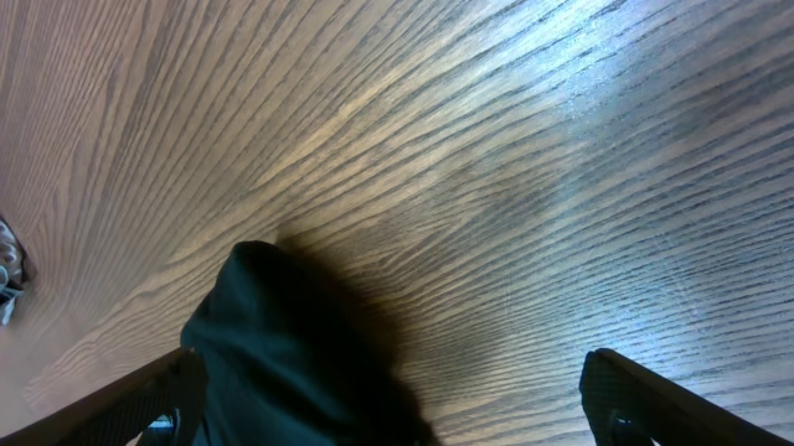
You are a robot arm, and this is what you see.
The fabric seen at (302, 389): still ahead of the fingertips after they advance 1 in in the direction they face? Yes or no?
Yes.
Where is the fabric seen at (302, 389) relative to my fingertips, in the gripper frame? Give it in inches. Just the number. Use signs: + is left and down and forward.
[1.7, 3.2, 2.7]
